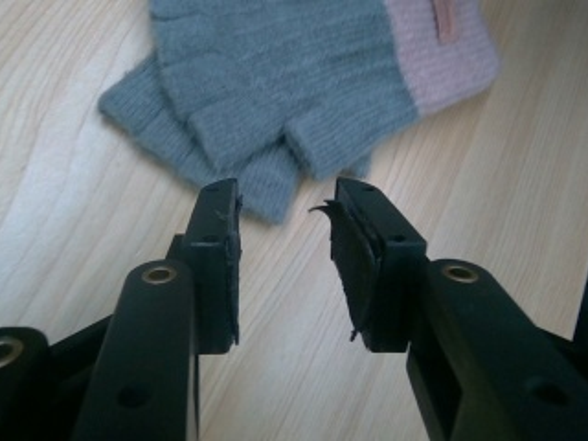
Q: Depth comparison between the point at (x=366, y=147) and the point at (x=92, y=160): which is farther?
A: It would be the point at (x=366, y=147).
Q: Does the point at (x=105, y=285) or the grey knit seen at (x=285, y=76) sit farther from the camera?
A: The grey knit seen at (x=285, y=76), I'd say.
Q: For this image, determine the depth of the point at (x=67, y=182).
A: Depth: 6.1 inches.
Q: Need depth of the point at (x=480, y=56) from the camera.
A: About 8.6 inches from the camera.
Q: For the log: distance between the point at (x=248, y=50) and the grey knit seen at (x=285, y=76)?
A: I'd say 0.8 inches.
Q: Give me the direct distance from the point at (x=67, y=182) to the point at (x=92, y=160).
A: 0.5 inches or so.
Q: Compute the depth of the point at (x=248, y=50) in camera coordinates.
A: About 7.2 inches.
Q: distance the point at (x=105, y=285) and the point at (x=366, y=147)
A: 5.0 inches or so.
